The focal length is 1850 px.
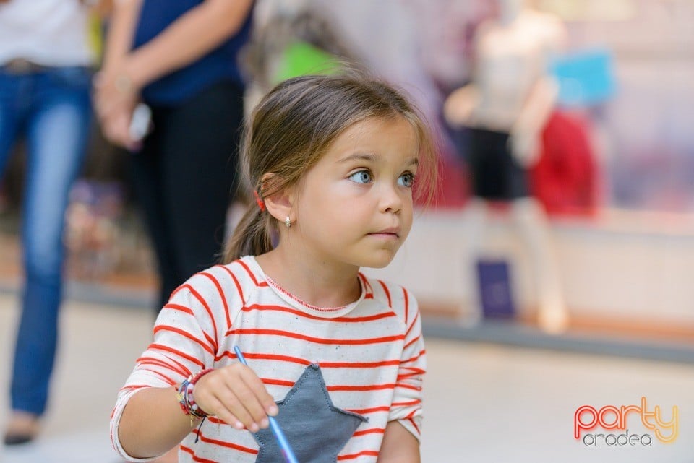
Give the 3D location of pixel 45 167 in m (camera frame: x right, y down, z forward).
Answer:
(-0.69, -0.15, 4.27)

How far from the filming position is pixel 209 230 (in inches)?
147

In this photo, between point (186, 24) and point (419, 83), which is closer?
point (186, 24)

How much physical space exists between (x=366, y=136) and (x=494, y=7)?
259 inches

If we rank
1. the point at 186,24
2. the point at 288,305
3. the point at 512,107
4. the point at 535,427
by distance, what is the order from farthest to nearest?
the point at 512,107, the point at 535,427, the point at 186,24, the point at 288,305

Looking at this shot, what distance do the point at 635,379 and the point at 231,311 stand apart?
4.16m

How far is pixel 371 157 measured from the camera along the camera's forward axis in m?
2.25

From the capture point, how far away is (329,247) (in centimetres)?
228

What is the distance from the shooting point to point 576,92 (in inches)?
338

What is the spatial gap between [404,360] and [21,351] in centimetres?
198

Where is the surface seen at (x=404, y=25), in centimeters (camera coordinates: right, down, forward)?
(29, -103, 923)

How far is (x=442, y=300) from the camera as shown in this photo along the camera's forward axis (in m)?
9.42

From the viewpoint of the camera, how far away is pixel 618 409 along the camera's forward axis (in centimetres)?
361

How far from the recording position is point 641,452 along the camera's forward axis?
117 inches

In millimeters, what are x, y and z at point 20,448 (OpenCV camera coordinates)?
(-752, 501, 4258)

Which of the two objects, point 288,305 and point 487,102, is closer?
point 288,305

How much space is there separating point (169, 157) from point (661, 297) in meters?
5.07

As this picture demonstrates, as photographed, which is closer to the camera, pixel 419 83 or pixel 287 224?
pixel 287 224

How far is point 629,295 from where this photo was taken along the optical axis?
866cm

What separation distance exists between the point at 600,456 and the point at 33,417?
176cm

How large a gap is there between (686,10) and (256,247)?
5.93 meters

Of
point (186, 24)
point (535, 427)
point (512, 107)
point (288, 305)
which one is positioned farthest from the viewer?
point (512, 107)

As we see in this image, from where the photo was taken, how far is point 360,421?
237cm
